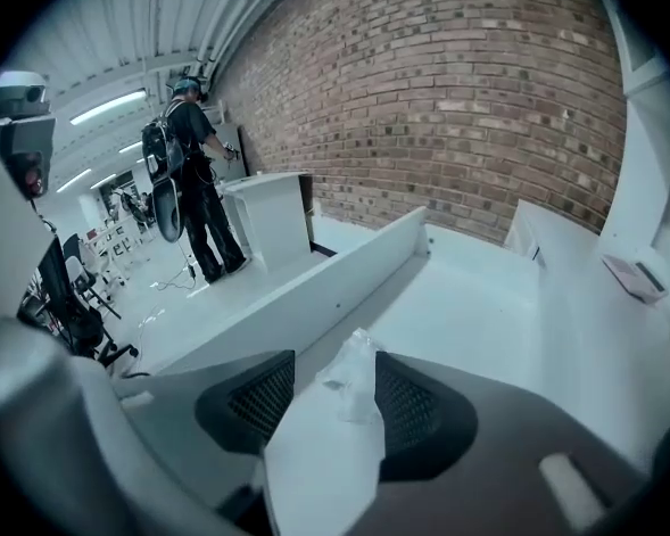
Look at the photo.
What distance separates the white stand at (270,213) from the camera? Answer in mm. Its depth is about 1232 millimetres.
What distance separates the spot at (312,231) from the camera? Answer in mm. Its depth is about 1636 millimetres.
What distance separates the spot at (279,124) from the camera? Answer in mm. Its depth is about 1285 millimetres.
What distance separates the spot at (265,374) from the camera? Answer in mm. Its depth is about 66 millimetres.
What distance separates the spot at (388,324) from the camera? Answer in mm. Its depth is about 254 millimetres.
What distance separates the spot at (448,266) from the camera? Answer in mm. Its depth is about 350 millimetres.
